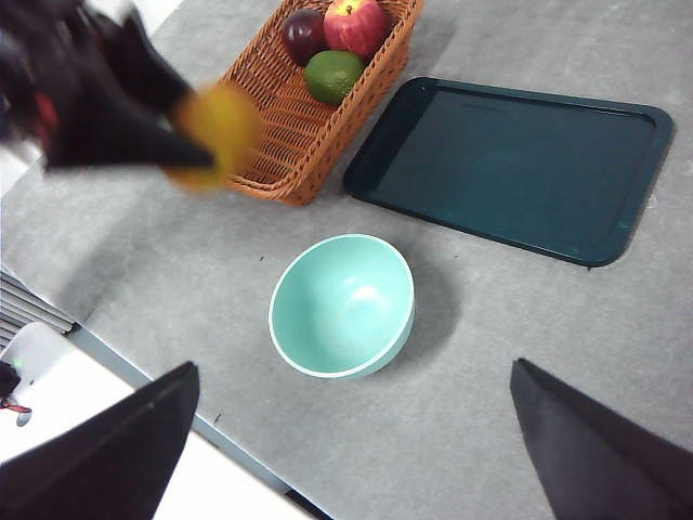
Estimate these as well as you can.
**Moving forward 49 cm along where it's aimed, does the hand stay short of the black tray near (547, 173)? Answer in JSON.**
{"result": false}

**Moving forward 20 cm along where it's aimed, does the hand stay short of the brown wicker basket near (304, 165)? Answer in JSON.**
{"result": true}

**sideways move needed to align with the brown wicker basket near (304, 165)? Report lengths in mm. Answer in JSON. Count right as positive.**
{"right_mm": -47}

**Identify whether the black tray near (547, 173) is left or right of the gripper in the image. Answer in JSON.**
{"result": "right"}

